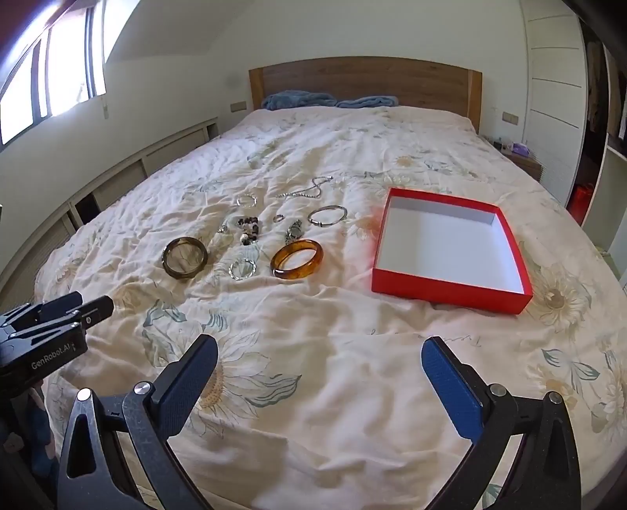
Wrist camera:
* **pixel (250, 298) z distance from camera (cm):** 28
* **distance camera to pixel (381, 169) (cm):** 56
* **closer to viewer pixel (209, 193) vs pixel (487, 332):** pixel (487, 332)
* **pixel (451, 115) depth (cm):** 114
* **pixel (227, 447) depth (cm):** 15
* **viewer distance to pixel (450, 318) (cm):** 24
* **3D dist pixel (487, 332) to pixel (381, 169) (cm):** 47
